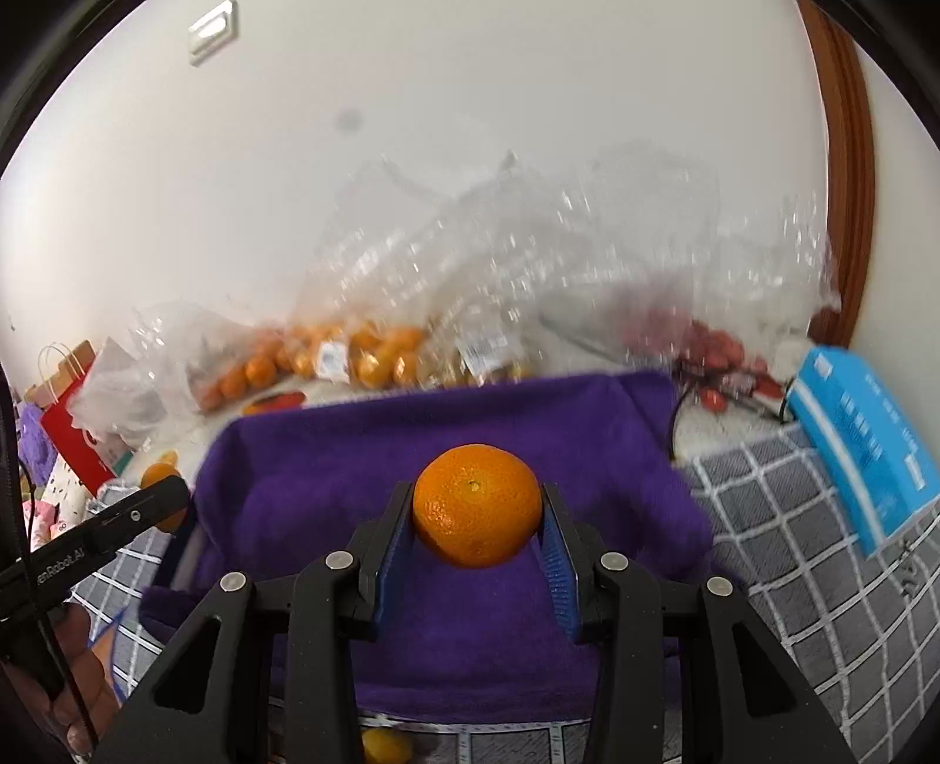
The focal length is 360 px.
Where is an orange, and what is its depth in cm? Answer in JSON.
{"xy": [477, 497], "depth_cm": 10.2}
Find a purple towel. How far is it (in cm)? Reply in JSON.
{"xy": [471, 646], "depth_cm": 14.9}
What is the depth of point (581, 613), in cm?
6.3
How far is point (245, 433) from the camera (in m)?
0.27
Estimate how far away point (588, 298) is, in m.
0.25
